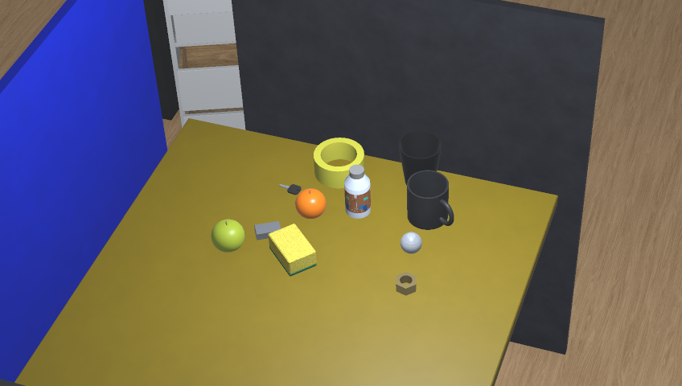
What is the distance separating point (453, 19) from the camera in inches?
119.34

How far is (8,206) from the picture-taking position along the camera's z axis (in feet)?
8.372

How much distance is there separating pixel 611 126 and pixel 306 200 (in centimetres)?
174.8

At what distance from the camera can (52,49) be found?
8.489ft

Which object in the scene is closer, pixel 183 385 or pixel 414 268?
pixel 183 385

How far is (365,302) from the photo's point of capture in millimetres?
2668

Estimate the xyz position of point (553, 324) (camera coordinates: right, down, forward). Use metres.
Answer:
(0.545, 0.337, 3.573)

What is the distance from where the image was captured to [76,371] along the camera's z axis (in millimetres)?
2571

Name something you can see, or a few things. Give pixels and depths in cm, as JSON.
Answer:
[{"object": "block", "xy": [265, 229], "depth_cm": 279.7}]

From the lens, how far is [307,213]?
110.53 inches

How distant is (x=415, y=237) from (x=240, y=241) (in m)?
0.344

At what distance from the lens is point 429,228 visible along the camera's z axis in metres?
2.803

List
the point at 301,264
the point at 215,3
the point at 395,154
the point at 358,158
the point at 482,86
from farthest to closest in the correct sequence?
the point at 215,3
the point at 395,154
the point at 482,86
the point at 358,158
the point at 301,264

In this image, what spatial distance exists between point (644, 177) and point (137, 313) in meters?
1.953

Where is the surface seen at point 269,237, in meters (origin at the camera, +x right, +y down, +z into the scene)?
(-0.142, 0.088, 2.758)

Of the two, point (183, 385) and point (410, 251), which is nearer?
point (183, 385)

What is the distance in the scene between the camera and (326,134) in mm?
3396

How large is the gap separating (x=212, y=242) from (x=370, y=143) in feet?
2.361
